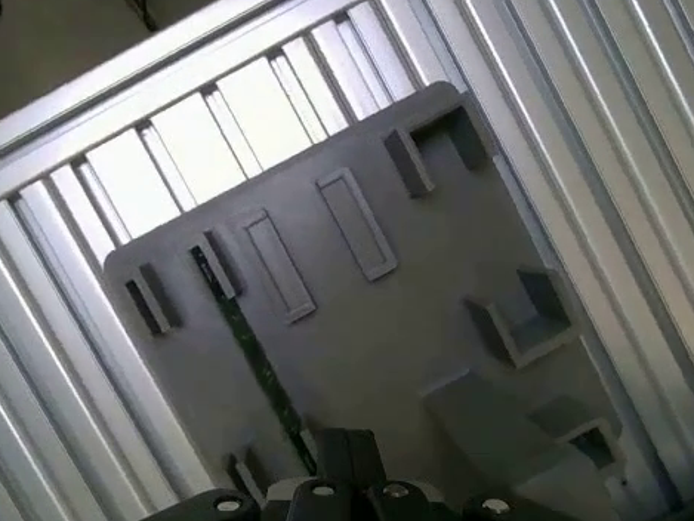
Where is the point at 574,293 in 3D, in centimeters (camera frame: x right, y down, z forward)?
(12.4, 1.8, 32.6)

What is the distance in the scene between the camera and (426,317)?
311mm

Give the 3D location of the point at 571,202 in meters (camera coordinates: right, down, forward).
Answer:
(0.121, -0.032, 0.325)

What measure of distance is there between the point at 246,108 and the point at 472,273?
0.485 feet

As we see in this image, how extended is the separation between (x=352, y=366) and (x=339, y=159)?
10.9 centimetres

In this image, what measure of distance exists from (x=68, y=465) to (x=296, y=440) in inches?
4.99

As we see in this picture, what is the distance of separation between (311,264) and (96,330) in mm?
123

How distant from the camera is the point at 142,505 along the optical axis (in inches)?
12.11

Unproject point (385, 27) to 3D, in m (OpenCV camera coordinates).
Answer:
(0.020, -0.124, 0.313)

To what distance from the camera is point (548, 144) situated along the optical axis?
0.323 metres

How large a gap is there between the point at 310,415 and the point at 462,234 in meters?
0.125

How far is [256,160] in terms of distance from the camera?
309 mm

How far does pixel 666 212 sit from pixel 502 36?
131mm

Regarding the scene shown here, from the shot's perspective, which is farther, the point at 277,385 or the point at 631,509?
the point at 631,509

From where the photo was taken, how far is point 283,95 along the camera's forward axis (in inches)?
12.14

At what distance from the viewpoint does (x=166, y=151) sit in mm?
306

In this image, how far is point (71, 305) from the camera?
30.4 centimetres

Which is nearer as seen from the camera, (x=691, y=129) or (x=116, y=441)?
(x=116, y=441)

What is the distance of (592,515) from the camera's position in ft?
0.581

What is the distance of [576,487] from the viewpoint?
178mm

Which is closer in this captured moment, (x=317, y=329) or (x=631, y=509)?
(x=317, y=329)
